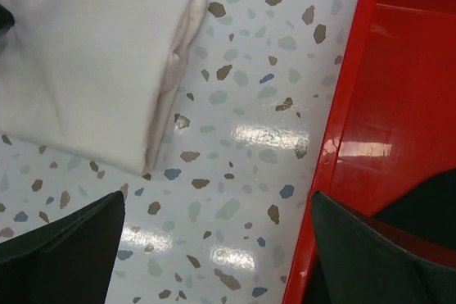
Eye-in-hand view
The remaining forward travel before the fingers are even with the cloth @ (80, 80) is 0.207 metres.
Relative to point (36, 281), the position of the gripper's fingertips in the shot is higher.
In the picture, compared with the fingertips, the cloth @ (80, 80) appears higher.
